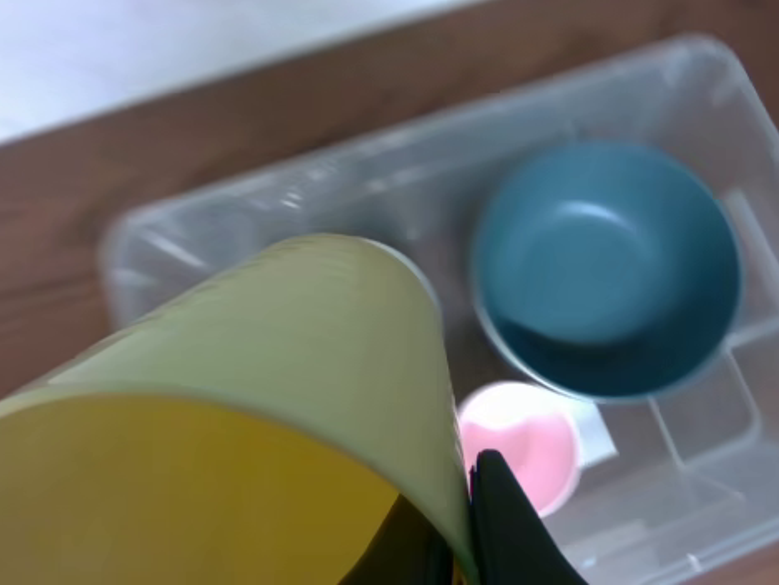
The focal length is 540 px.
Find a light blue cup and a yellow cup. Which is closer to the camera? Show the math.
Light blue cup: pixel (607, 268), depth ~ 39.6 cm
Yellow cup: pixel (208, 459), depth ~ 12.7 cm
Comparison: 12.7 < 39.6
Closer: yellow cup
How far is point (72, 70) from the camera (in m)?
0.400
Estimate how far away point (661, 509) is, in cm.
39.2
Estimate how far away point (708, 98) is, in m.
0.347
